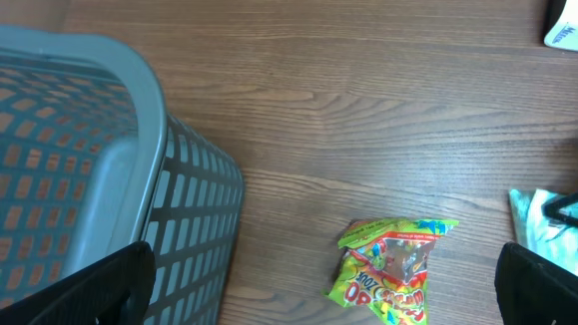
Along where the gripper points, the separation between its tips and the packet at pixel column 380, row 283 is 20 cm.
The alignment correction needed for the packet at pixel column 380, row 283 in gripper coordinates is 7 cm right and 24 cm down.
